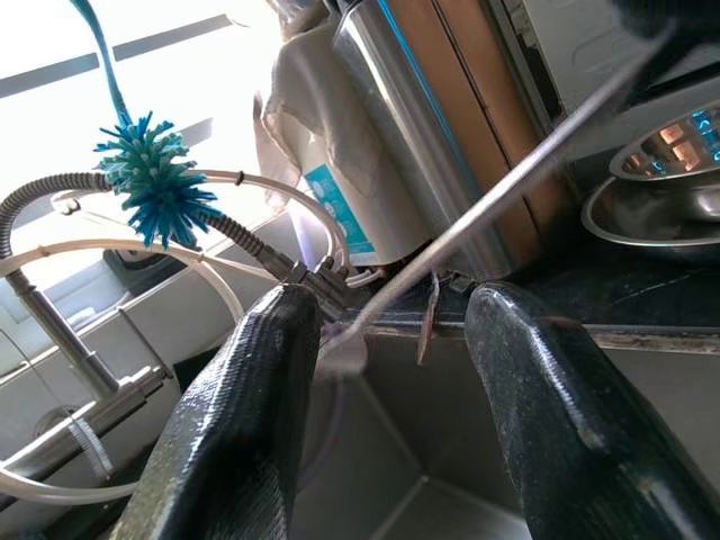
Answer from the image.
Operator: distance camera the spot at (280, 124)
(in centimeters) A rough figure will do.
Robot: 43
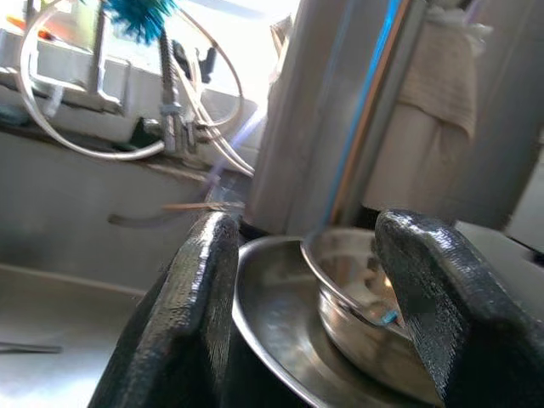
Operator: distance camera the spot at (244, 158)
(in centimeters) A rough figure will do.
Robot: 54
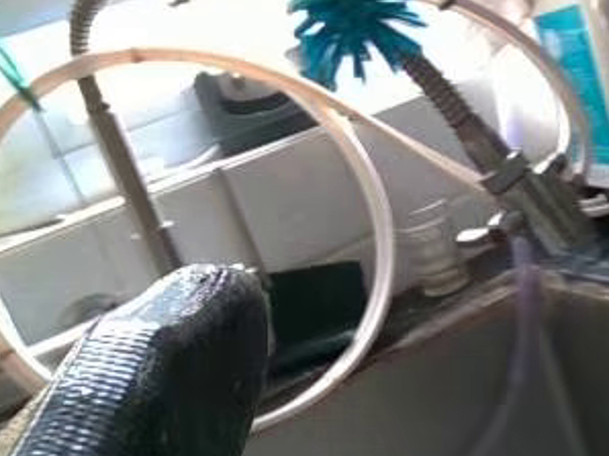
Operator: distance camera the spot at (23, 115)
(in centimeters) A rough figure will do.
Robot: 46
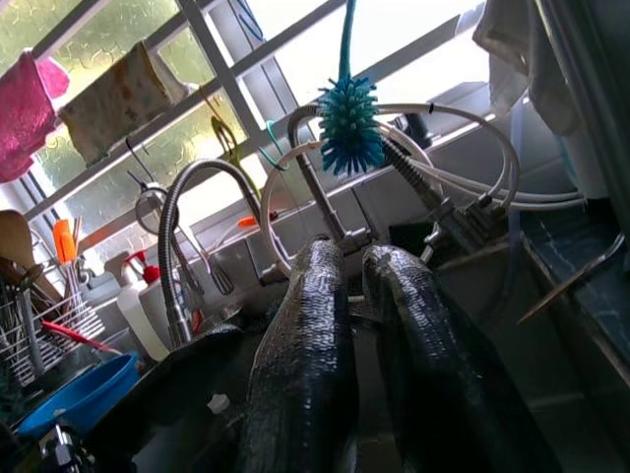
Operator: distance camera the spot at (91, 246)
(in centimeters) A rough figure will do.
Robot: 76
